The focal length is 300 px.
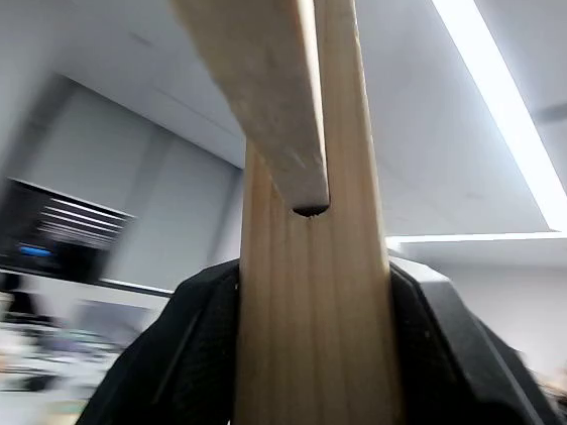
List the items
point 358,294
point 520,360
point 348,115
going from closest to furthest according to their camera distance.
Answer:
point 520,360
point 358,294
point 348,115

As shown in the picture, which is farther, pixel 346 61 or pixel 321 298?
pixel 346 61

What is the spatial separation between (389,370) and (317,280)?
27 mm

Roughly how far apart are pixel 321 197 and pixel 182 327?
44mm

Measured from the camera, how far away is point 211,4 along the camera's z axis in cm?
3.9

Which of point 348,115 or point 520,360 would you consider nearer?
point 520,360

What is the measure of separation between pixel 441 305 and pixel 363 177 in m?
0.041

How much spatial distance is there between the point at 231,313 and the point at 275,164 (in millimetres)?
39

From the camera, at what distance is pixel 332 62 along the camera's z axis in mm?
111

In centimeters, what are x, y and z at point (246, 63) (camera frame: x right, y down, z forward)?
(-0.5, -2.0, 4.5)

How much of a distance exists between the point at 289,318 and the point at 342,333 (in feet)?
0.045

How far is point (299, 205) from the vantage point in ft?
0.271

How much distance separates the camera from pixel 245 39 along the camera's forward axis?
0.042 meters

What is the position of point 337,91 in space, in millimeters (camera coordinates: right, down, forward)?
(18, -39, 103)

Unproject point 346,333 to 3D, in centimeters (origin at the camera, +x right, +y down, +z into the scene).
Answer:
(1.5, 2.9, 7.0)

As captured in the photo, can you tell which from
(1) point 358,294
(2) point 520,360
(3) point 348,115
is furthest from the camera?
(3) point 348,115

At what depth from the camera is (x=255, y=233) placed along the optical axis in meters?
0.087

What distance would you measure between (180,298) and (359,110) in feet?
0.246

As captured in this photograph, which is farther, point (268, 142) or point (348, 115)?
point (348, 115)

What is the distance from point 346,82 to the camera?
0.344 feet

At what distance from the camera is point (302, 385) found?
0.067 metres

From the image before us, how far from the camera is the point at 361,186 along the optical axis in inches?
3.35

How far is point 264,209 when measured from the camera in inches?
3.51
